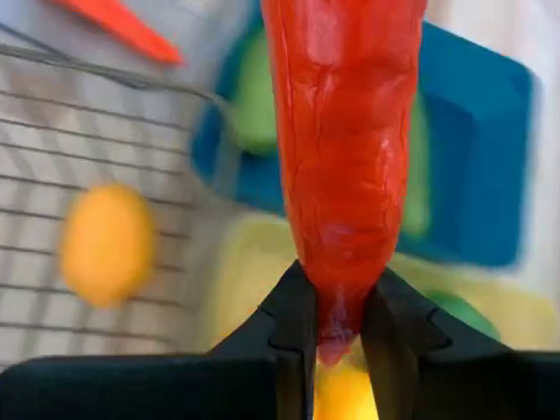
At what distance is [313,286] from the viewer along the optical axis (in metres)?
0.086

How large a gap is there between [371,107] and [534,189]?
0.394 meters

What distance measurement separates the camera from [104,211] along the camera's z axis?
25.0 cm

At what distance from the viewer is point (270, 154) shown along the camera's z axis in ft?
1.056

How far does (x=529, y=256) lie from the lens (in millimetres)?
358

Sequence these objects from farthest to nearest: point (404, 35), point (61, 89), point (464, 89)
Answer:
point (464, 89)
point (61, 89)
point (404, 35)

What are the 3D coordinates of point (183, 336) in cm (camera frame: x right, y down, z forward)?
(-7.1, 9.4, 28.2)

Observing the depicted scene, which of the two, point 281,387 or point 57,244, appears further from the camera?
point 57,244

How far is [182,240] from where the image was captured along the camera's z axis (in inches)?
11.71

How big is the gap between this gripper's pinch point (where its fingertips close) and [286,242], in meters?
0.190

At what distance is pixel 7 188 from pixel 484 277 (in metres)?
0.402

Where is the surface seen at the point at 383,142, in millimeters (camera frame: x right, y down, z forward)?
(21, -13, 74)

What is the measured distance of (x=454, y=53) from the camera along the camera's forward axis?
1.061 ft

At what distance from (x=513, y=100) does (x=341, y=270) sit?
317mm

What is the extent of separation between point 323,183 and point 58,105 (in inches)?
11.83

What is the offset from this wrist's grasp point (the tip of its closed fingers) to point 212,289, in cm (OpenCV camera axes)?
(-6.7, 4.3, 18.5)

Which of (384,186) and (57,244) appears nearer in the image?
(384,186)

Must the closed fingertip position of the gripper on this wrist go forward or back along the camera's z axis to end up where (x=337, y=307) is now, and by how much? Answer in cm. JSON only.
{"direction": "back", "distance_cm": 1.8}

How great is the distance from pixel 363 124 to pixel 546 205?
15.73 inches

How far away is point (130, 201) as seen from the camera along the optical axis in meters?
0.260

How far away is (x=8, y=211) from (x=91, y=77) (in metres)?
0.122

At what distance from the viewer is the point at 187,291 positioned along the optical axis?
0.951ft

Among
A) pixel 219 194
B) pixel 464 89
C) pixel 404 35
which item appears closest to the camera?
pixel 404 35

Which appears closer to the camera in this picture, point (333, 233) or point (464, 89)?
point (333, 233)

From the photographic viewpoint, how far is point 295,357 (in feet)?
0.187

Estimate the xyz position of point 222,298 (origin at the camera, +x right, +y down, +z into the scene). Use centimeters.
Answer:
(-4.4, 6.8, 29.4)

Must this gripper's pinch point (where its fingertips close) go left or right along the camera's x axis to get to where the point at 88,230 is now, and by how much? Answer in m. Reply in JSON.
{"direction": "left", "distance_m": 0.136}
